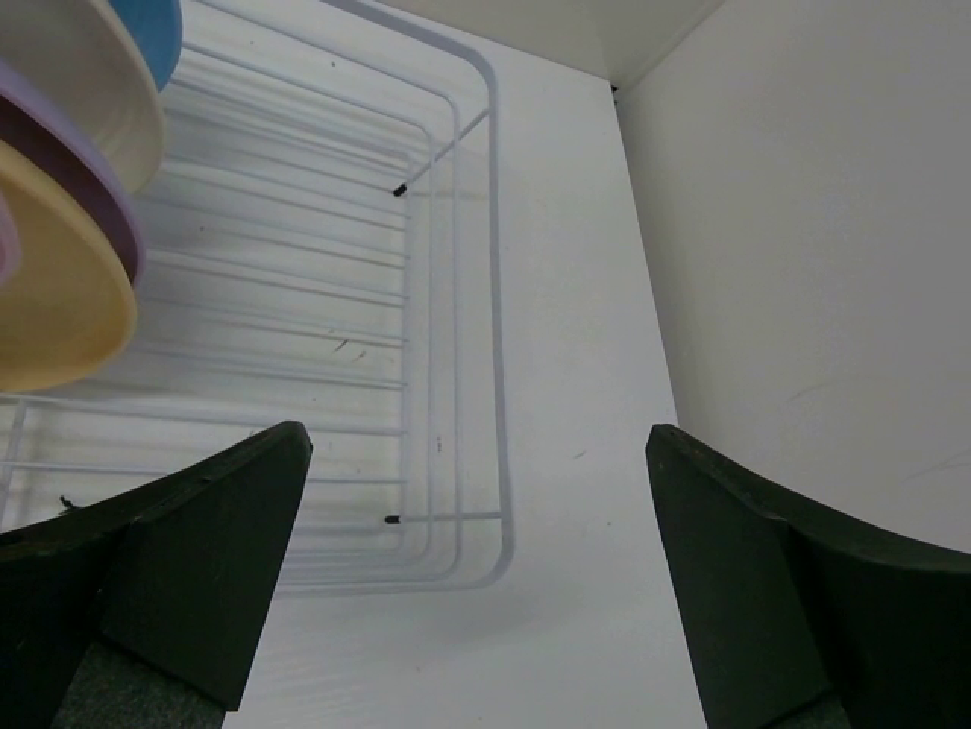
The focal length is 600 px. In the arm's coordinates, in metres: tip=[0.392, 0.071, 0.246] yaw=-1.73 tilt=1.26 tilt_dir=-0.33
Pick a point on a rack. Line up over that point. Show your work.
Rack: at (319, 213)
Going straight down, the gripper lands at: (303, 514)
Offset right in the picture ≈ -0.013 m, after correcting for the viewing angle (in raw pixels, the point is right of the landing spot)
Offset up in the picture ≈ 0.199 m
Picture right, in the arm's axes = (cos(yaw), sin(yaw)) = (cos(-1.73), sin(-1.73)) = (-0.159, -0.987)
Picture up, in the arm's axes = (-sin(yaw), cos(yaw)) = (0.987, -0.159)
Move = offset right × picture right + offset up × picture up = -0.013 × (-0.159, -0.987) + 0.199 × (0.987, -0.159) = (0.198, -0.019) m
New position = tip + move = (0.392, 0.071) + (0.198, -0.019) = (0.590, 0.052) m
Distance to move = √(0.198² + (-0.019)²) = 0.199 m
Lined up before moving (within 0.02 m)? 0.199 ≥ 0.02, so no
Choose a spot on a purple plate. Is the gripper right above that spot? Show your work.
Purple plate: at (35, 128)
Going straight down, the gripper lands at: (303, 514)
Offset right in the picture ≈ -0.121 m
Offset up in the picture ≈ 0.093 m
Picture right, in the arm's axes = (cos(yaw), sin(yaw)) = (cos(-1.73), sin(-1.73)) = (-0.159, -0.987)
Picture up, in the arm's axes = (-sin(yaw), cos(yaw)) = (0.987, -0.159)
Move = offset right × picture right + offset up × picture up = -0.121 × (-0.159, -0.987) + 0.093 × (0.987, -0.159) = (0.111, 0.105) m
New position = tip + move = (0.392, 0.071) + (0.111, 0.105) = (0.503, 0.176) m
Distance to move = √(0.111² + 0.105²) = 0.153 m
Lined up (within 0.02 m)? 0.153 ≥ 0.02, so no
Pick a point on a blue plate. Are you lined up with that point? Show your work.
Blue plate: at (160, 38)
Going straight down, the gripper lands at: (303, 514)
Offset right in the picture ≈ -0.108 m
Offset up in the picture ≈ 0.196 m
Picture right, in the arm's axes = (cos(yaw), sin(yaw)) = (cos(-1.73), sin(-1.73)) = (-0.159, -0.987)
Picture up, in the arm's axes = (-sin(yaw), cos(yaw)) = (0.987, -0.159)
Move = offset right × picture right + offset up × picture up = -0.108 × (-0.159, -0.987) + 0.196 × (0.987, -0.159) = (0.211, 0.075) m
New position = tip + move = (0.392, 0.071) + (0.211, 0.075) = (0.603, 0.146) m
Distance to move = √(0.211² + 0.075²) = 0.224 m
Lined up (within 0.02 m)? 0.224 ≥ 0.02, so no
